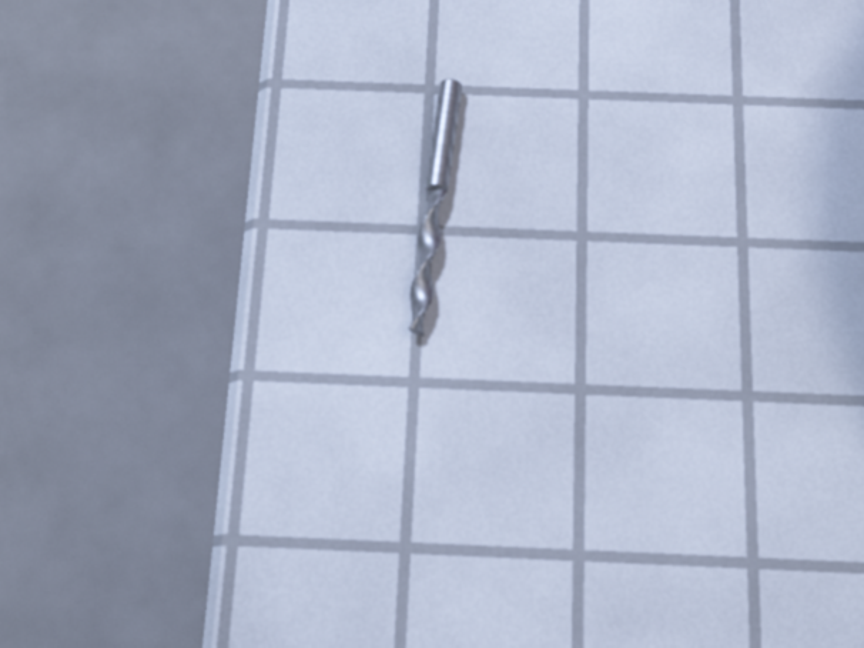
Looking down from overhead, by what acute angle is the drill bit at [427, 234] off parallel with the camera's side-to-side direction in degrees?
83

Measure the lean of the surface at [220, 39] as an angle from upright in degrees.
90

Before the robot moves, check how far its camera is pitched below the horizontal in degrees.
70

